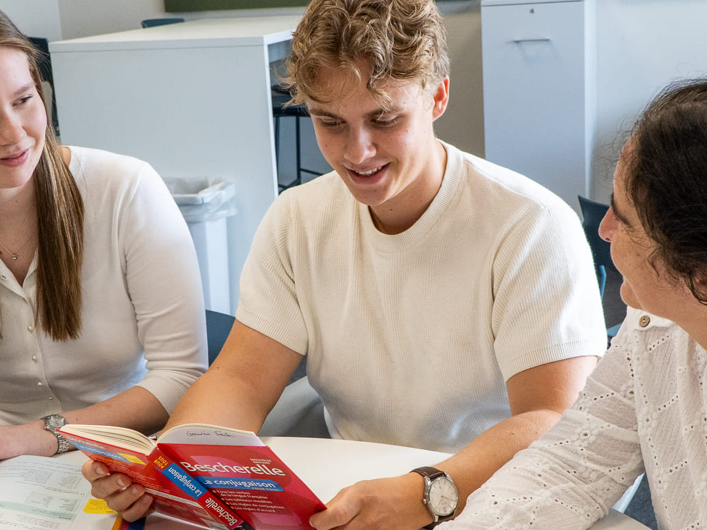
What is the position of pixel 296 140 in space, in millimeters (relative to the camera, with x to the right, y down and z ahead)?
(-295, -647, 4883)

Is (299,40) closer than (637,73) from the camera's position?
Yes

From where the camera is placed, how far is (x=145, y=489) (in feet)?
3.88

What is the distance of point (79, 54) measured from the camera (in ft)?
10.5

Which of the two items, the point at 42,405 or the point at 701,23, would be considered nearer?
the point at 42,405

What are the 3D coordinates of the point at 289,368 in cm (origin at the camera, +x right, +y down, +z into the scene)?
(-11, 18, 160)

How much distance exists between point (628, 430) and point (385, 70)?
0.60 metres

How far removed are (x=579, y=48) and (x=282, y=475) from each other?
3614mm

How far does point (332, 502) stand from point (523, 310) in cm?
47

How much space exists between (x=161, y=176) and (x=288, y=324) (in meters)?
1.75

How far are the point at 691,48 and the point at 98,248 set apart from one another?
143 inches

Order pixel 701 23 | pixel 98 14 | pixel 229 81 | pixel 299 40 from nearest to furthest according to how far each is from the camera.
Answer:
pixel 299 40 < pixel 229 81 < pixel 701 23 < pixel 98 14

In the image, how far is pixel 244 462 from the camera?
3.31ft

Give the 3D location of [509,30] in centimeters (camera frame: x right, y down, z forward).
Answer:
(72, -108, 430)

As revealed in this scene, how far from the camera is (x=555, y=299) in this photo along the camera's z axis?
4.60 ft

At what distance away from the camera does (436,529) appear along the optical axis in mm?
1076

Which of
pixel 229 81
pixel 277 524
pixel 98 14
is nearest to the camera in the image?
pixel 277 524

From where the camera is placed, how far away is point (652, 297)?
39.5 inches

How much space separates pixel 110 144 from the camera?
3224 mm

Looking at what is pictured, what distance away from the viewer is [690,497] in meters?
1.09

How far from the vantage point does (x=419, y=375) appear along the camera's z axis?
1.53 meters

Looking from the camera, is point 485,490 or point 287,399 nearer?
point 485,490

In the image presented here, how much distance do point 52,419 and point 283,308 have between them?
422mm
